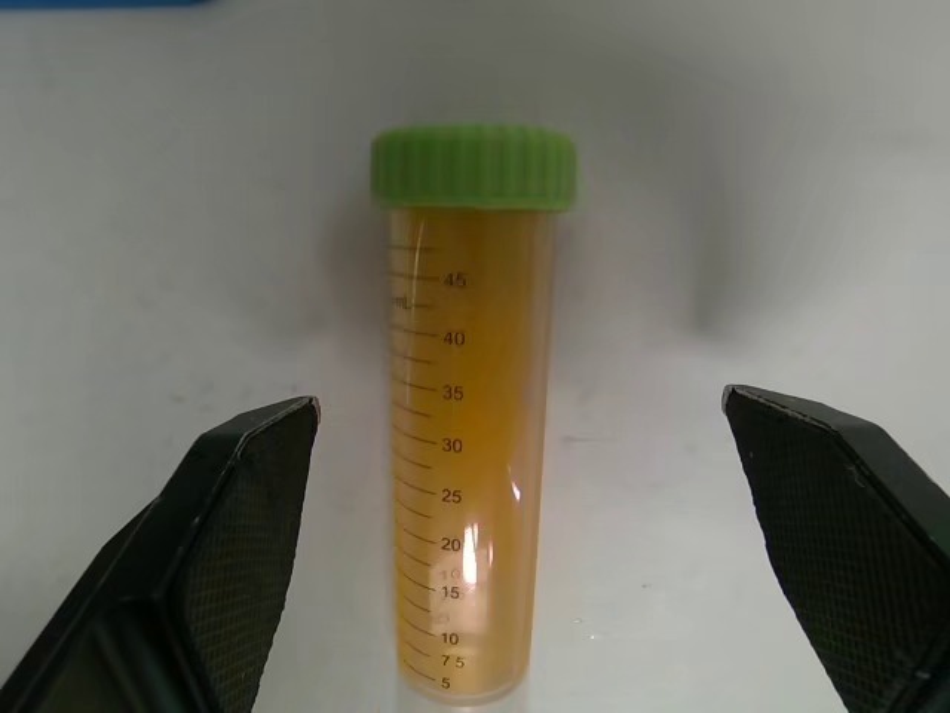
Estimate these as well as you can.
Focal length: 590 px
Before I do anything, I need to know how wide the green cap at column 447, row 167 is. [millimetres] 12 millimetres.
